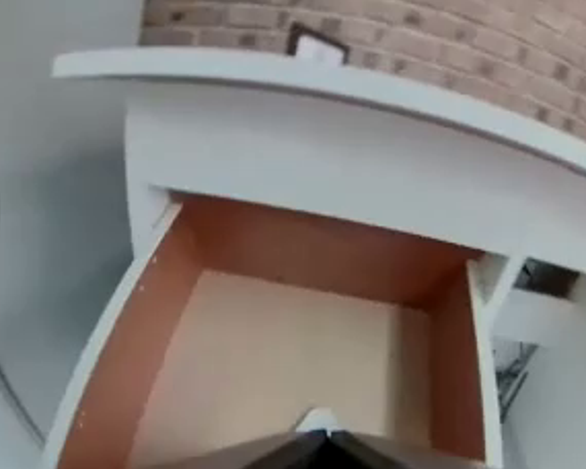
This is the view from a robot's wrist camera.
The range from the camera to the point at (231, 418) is 259 mm.
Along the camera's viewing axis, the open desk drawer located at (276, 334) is 317 mm out.
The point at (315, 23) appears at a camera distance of 638 mm.
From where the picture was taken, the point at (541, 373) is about 628 mm away.
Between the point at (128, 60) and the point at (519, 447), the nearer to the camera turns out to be the point at (128, 60).
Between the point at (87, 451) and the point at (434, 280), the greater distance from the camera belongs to the point at (434, 280).
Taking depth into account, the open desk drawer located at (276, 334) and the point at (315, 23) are 663 mm apart.
